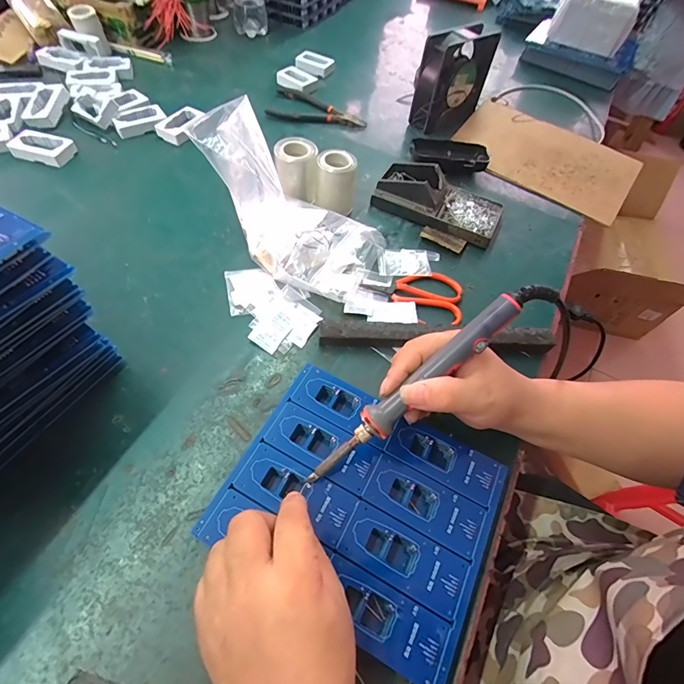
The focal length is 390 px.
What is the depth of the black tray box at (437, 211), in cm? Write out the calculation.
Edge pixels: (380, 177), (499, 224)
Real size parallel to the image plane ~ 16.4 cm
Size in pixels = sqrt((499 - 380)**2 + (224 - 177)**2) = 128 px
Distance = focal length * real size / size in pixels = 390 * 16.4 / 128 = 50.0 cm
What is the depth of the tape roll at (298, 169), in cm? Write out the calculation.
Edge pixels: (295, 136), (295, 199)
Real size parallel to the image plane ~ 7.7 cm
Size in pixels = 199 - 136 = 63 px
Distance = focal length * real size / size in pixels = 390 * 7.7 / 63 = 47.7 cm
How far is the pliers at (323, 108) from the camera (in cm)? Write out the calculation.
Edge pixels: (265, 109), (366, 123)
Real size parallel to the image plane ~ 15.9 cm
Size in pixels = sqrt((366 - 265)**2 + (123 - 109)**2) = 102 px
Distance = focal length * real size / size in pixels = 390 * 15.9 / 102 = 60.8 cm
